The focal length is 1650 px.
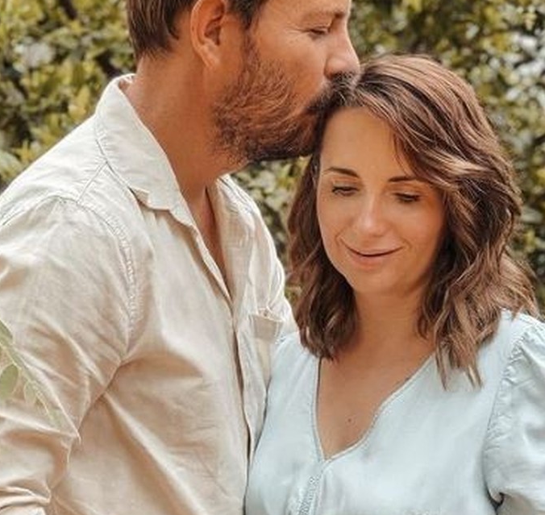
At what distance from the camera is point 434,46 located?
4272mm

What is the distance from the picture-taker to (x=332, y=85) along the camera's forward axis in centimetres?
257

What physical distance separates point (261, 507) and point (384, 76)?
691 mm

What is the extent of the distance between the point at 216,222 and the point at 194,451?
0.46 metres

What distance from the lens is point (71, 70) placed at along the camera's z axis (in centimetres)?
407

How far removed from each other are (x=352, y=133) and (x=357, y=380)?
16.3 inches

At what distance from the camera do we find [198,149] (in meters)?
2.57

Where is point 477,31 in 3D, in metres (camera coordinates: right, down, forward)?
(0.52, -0.57, 4.17)

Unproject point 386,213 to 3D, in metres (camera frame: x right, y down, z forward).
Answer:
(0.17, -0.07, 2.52)

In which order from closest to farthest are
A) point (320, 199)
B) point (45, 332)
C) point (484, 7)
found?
point (45, 332) → point (320, 199) → point (484, 7)

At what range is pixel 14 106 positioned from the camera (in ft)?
13.4

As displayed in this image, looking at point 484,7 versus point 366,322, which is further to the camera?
point 484,7

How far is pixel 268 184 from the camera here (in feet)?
12.4

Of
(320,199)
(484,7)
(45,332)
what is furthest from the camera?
(484,7)

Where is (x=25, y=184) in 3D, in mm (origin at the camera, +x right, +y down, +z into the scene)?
(-348, -102, 2321)

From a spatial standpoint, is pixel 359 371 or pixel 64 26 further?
pixel 64 26

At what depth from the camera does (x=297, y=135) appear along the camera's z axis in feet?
8.53

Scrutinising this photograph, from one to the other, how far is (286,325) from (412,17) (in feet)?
5.21

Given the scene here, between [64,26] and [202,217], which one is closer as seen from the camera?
[202,217]

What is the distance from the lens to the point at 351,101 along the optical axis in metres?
2.55

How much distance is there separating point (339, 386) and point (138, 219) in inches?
20.2

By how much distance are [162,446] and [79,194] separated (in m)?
0.39

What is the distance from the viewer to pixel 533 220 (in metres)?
4.10
